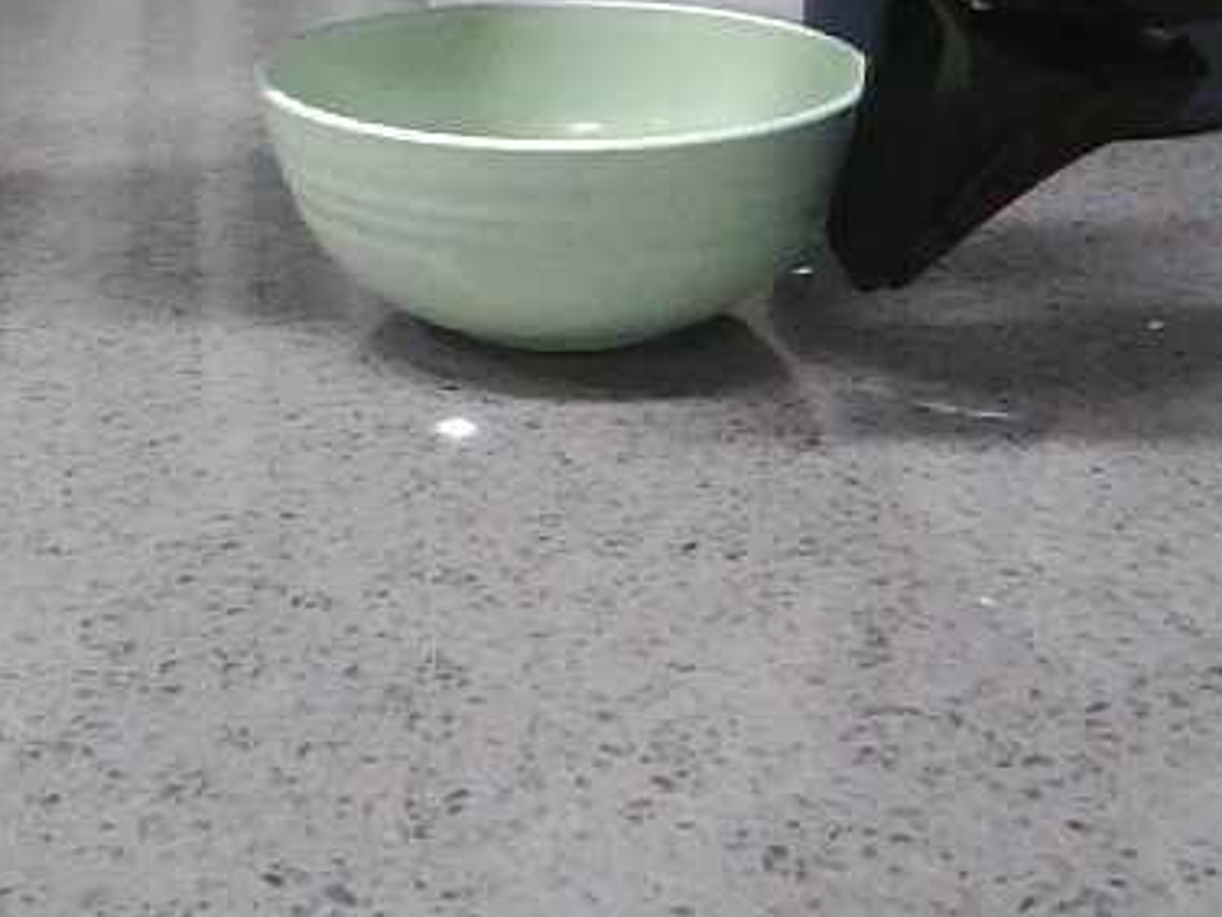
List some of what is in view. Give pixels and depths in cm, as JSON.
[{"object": "green bowl", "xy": [541, 173], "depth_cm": 29.1}]
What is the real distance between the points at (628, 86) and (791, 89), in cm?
4.8
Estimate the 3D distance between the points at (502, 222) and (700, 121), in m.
0.12
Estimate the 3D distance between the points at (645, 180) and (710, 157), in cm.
1.3
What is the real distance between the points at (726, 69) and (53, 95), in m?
0.47
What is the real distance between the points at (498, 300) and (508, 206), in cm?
2.2
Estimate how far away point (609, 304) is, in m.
0.31
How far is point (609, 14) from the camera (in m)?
0.41
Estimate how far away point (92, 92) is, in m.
0.76
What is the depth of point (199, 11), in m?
0.76
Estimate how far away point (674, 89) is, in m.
0.41
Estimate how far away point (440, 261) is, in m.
0.31
